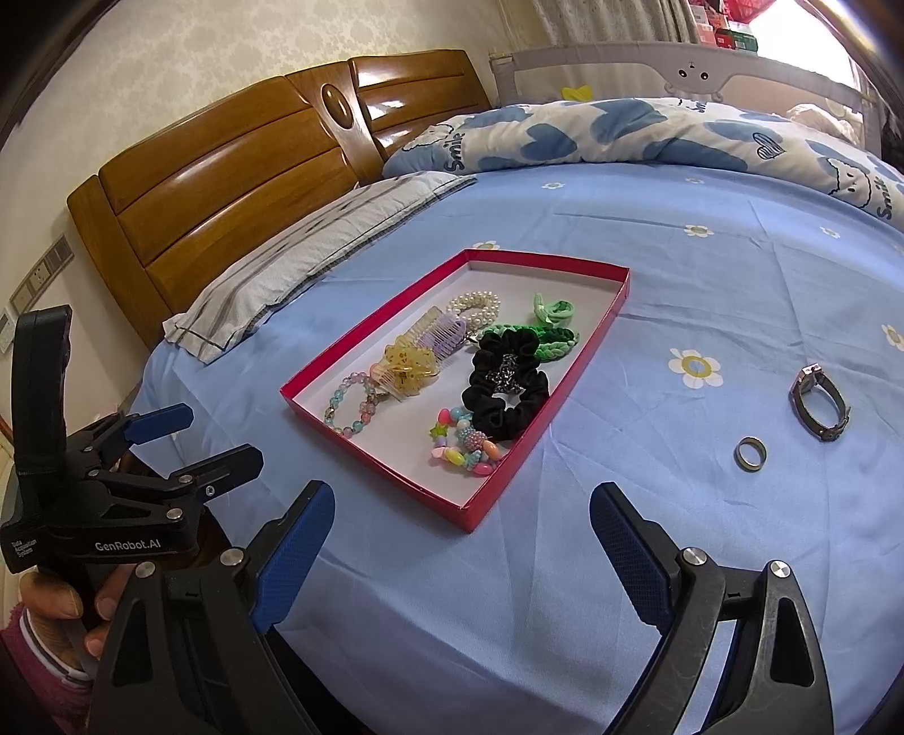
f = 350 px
- How wide does the hand have to open to take the black scrunchie at x=500, y=422? No need to be exact.
- about 6 cm
- I'm trying to tell which is farther from the camera, the tray at x=396, y=445 or the wooden headboard at x=205, y=190.
- the wooden headboard
- Is the black scrunchie at x=500, y=422 nearer the camera than the blue-patterned quilt at x=666, y=131, or is it the reverse?
- the black scrunchie
